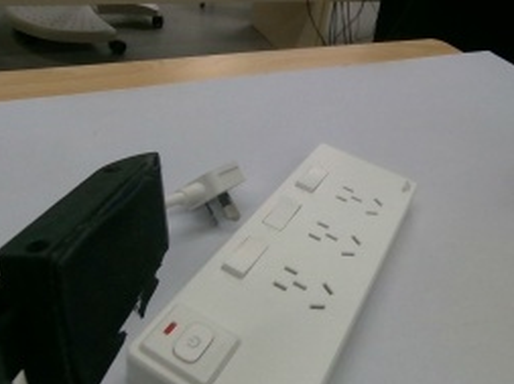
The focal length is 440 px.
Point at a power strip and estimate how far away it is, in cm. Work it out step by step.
Position in the image: (273, 275)
Edge pixels: (228, 242), (340, 348)
Apparent size = √((340 - 228)² + (348 - 242)²) = 154 px
True size ≈ 8.6 cm
Depth = focal length × true size / apparent size = 440 × 8.6 / 154 = 24.6 cm
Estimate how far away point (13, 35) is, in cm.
173.6
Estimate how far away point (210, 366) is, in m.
0.198
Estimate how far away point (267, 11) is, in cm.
207.7
